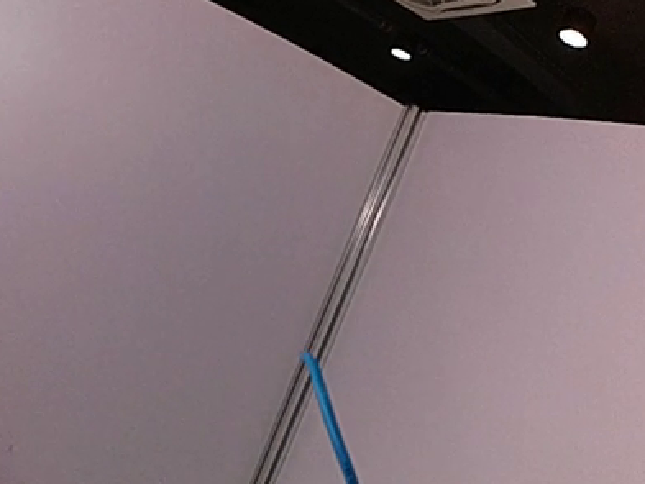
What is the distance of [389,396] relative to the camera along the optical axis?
0.761 m

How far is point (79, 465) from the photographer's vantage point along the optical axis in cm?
79.3

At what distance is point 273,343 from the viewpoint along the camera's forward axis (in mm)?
906

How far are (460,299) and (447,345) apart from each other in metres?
0.062

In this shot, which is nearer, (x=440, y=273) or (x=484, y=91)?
(x=440, y=273)

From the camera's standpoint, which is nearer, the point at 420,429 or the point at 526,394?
the point at 526,394

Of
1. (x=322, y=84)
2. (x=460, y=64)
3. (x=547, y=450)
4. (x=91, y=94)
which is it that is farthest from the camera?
(x=460, y=64)

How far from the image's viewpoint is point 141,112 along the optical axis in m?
0.743

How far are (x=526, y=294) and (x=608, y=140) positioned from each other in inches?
8.14

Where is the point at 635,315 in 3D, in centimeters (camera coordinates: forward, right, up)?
(49.3, 31.1, -7.3)

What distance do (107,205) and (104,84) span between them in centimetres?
16.9

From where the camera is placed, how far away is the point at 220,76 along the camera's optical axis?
780 mm

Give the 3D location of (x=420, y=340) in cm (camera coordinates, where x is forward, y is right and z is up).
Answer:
(74.7, 13.4, -13.4)

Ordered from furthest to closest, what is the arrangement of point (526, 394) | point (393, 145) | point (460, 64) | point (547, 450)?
point (460, 64), point (393, 145), point (526, 394), point (547, 450)

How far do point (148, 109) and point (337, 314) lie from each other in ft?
1.452

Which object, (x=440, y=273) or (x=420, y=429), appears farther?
(x=440, y=273)

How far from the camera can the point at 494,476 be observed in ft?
1.870

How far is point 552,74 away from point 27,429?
3.671m

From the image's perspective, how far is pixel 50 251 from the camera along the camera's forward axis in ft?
2.365

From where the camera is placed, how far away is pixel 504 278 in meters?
0.659

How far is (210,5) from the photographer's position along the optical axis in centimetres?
75.0

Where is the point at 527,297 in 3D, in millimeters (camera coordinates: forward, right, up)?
(619, 238, -65)

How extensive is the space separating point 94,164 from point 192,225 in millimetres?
171
